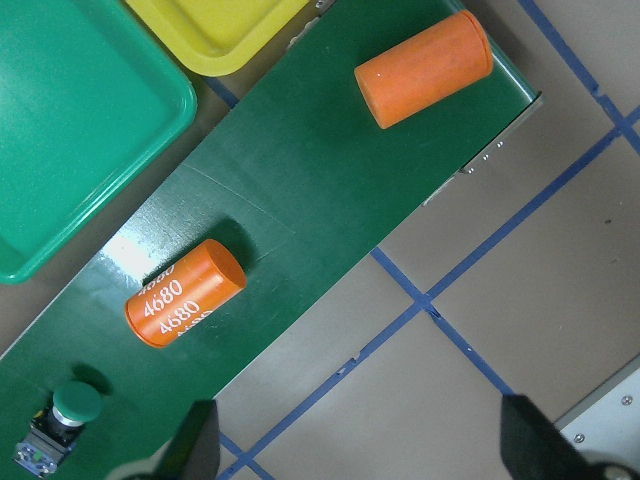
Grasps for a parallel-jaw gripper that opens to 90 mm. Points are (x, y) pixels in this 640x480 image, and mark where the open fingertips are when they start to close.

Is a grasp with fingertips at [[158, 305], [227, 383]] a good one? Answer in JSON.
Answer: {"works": false, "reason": "finger_hits_object"}

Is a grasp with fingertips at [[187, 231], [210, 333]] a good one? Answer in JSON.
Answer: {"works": true}

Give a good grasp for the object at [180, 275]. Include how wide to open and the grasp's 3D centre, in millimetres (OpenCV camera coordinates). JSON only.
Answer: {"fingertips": [[158, 258], [214, 325]], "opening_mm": 69, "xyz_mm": [-106, 41, 365]}

